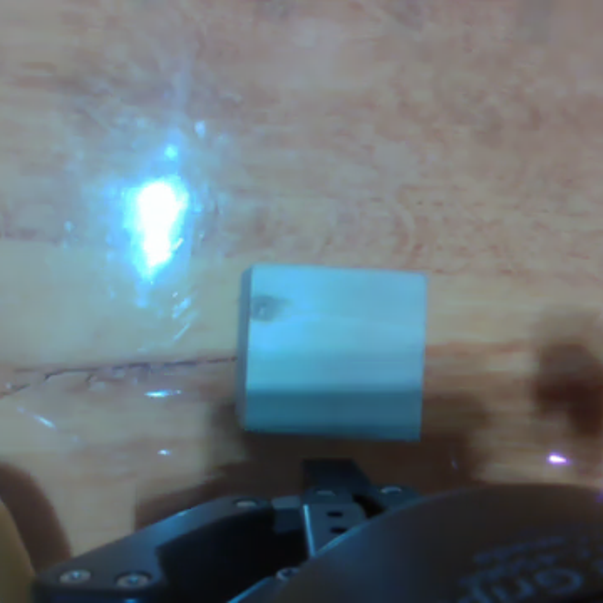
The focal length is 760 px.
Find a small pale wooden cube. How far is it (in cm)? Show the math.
Location: (330, 319)
Edge pixels: (327, 434), (335, 268)
Size in the image = sqrt((335 - 327)^2 + (434 - 268)^2) = 166 px
True size ≈ 4.9 cm
Depth = focal length * true size / size in the image = 760 * 4.9 / 166 = 22.4 cm
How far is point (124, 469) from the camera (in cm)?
26.1
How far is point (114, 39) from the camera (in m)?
0.263
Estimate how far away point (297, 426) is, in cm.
22.5
